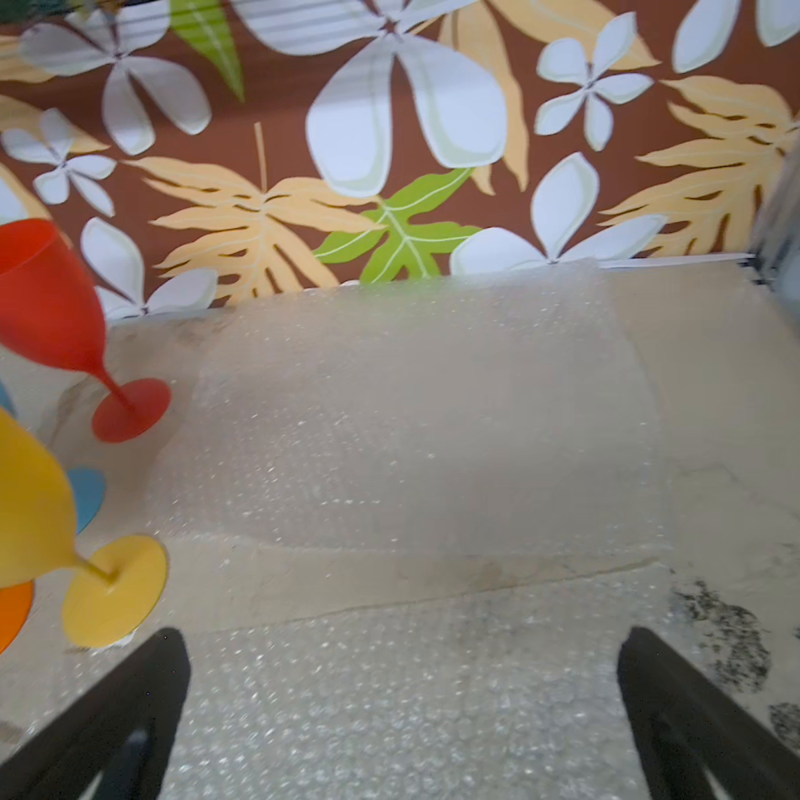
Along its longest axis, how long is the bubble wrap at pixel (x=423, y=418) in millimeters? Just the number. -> 425
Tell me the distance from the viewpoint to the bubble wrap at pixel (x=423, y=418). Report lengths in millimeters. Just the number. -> 386
